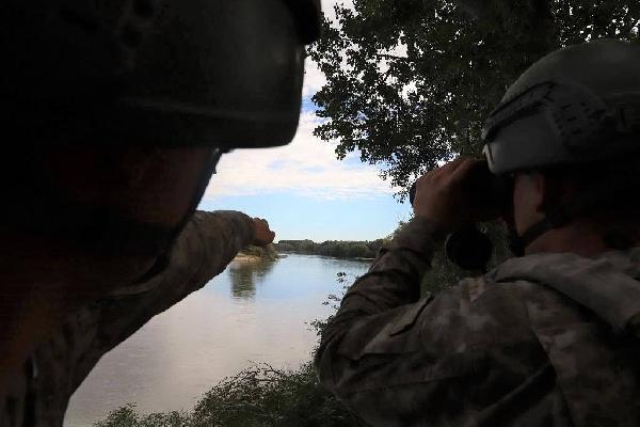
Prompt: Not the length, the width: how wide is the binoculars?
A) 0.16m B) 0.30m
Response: A

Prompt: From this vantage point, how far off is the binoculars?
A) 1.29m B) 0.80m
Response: A

